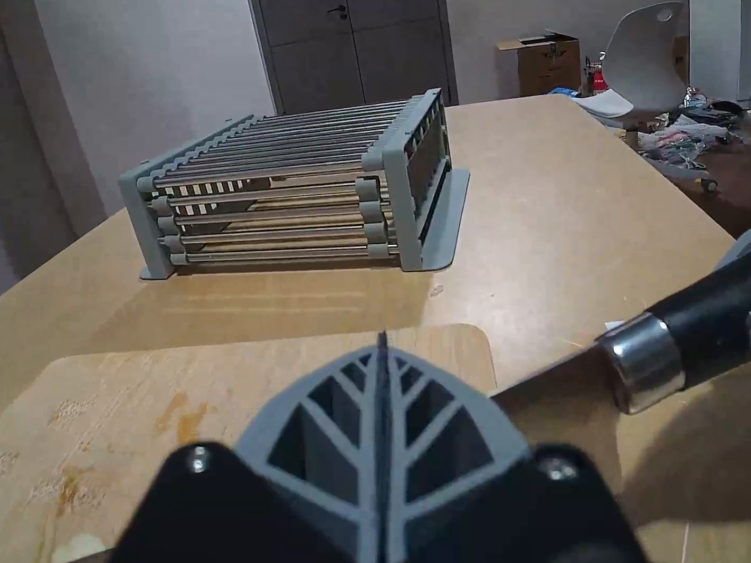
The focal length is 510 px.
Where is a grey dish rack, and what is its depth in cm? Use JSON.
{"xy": [361, 184], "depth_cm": 34.2}
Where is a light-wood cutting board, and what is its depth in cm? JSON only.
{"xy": [47, 489], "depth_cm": 19.1}
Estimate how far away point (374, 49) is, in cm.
414.4
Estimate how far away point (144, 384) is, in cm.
25.4
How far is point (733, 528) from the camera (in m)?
0.151
